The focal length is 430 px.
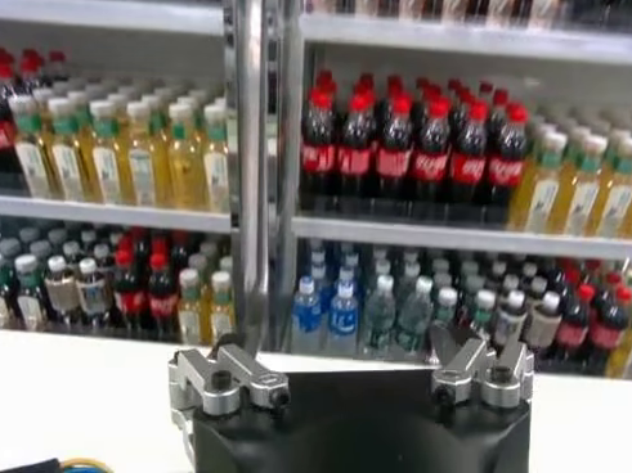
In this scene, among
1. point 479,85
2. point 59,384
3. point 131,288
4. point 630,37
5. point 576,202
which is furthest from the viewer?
point 479,85

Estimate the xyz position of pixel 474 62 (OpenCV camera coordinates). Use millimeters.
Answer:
(380, -418, 1005)

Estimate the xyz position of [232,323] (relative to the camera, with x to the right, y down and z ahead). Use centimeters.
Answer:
(-18.1, 18.9, 93.6)

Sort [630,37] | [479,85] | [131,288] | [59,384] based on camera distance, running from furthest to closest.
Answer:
[479,85] > [131,288] > [630,37] > [59,384]

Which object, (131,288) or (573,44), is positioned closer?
(573,44)

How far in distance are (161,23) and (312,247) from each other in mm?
557

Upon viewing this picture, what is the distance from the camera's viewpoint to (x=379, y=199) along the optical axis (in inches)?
32.65

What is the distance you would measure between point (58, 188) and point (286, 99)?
49.5cm

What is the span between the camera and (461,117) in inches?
30.51

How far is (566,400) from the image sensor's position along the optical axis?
35.0 cm

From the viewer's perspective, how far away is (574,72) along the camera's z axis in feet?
3.304

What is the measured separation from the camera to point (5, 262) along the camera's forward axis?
965 mm

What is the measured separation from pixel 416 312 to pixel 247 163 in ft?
1.527

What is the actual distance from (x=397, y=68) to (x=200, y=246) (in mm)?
639

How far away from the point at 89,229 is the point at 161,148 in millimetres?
409

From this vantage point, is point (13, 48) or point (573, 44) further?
point (13, 48)

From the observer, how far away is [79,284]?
3.045 ft

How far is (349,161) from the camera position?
0.791 m

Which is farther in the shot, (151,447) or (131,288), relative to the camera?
(131,288)

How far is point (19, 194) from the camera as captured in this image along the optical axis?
879mm

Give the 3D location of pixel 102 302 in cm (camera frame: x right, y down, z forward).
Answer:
(-46.3, 14.4, 94.4)

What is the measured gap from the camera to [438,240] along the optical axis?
2.677 feet

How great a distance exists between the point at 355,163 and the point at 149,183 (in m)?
0.398
